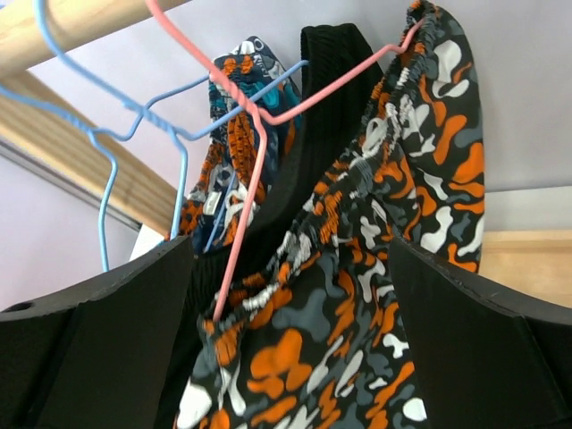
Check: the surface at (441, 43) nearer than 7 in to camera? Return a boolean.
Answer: False
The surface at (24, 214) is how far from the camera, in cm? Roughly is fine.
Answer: Around 71 cm.
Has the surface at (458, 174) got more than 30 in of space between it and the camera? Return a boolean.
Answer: False
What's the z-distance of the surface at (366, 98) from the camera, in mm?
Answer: I'd estimate 311 mm.
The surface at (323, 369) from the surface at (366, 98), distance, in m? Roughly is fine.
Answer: About 0.23 m apart.
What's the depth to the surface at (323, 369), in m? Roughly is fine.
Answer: Roughly 0.28 m.
